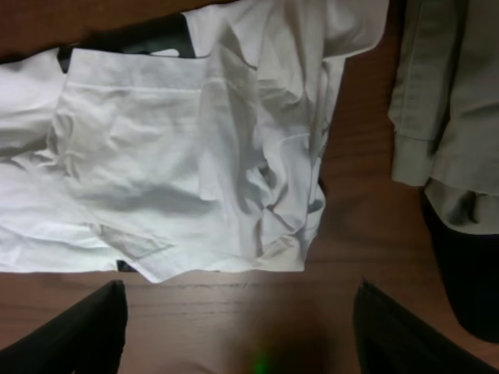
hand-cam up/down offset from the tool axis to the grey-beige garment at x=482, y=112: up by 0.033 m
sideways offset of the grey-beige garment at x=482, y=112 from fingertips: right by 0.128 m
the white garment at x=163, y=183 lateral side relative to the gripper: left
axial distance tip to the white garment at x=163, y=183: 0.131 m
the grey-beige garment at x=482, y=112 axial distance ahead of gripper: 0.106 m
